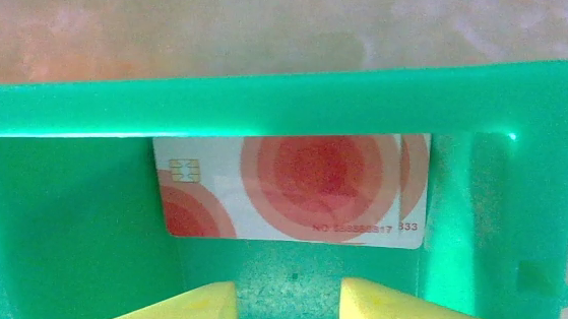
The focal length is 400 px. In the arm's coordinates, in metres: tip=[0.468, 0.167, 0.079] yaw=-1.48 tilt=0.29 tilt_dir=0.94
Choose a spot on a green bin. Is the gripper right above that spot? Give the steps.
Green bin: at (56, 235)
Going straight down, the gripper lands at: (318, 212)
Error right in the picture: about -0.064 m
Error up in the picture: about 0.010 m (measured in the arm's xy plane; from this camera angle, the point appears below the landing spot)
Picture right, in the arm's axes = (cos(yaw), sin(yaw)) = (cos(-1.48), sin(-1.48)) = (0.091, -0.996)
Picture up, in the arm's axes = (-sin(yaw), cos(yaw)) = (0.996, 0.091)
Move = error right * picture right + error up * picture up = -0.064 * (0.091, -0.996) + 0.010 * (0.996, 0.091) = (0.004, 0.065) m
Target = tip + move = (0.468, 0.167) + (0.004, 0.065) = (0.472, 0.232) m
Length of the move = sqrt(0.004^2 + 0.065^2) = 0.065 m
Lined up (within 0.02 m)? 0.065 >= 0.02, so no
